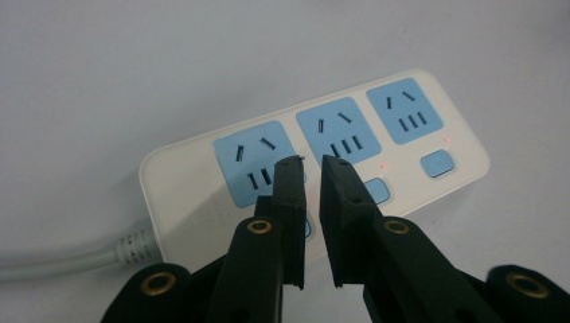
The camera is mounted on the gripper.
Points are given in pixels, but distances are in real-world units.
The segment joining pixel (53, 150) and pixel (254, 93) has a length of 4.5 in.
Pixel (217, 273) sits 2.6 in from the camera.
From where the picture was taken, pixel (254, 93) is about 7.2 in away.
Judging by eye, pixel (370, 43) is 8.4 in from the camera.
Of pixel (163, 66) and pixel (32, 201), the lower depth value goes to pixel (32, 201).
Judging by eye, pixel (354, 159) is 5.5 in from the camera.
